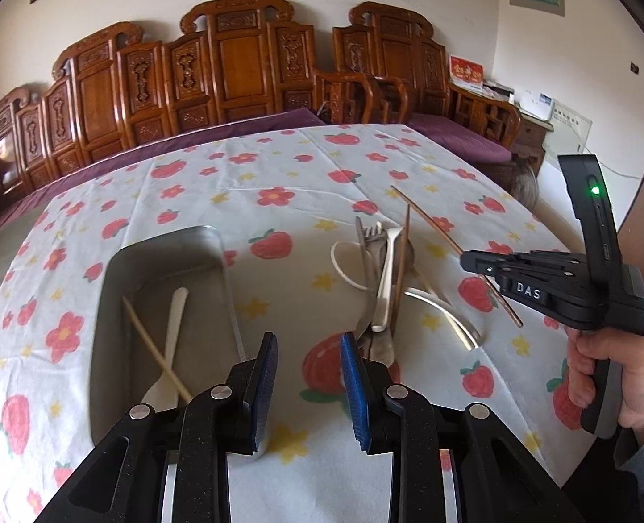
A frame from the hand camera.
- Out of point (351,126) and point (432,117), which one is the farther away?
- Point (432,117) is farther.
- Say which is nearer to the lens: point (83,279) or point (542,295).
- Point (542,295) is closer.
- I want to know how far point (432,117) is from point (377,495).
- My estimate is 155.2 centimetres.
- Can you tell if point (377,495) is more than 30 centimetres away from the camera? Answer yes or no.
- No.
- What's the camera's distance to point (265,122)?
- 101.8 centimetres from the camera.
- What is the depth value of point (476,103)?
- Depth: 109.7 centimetres.
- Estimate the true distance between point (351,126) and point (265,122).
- Around 52.4 centimetres, point to point.
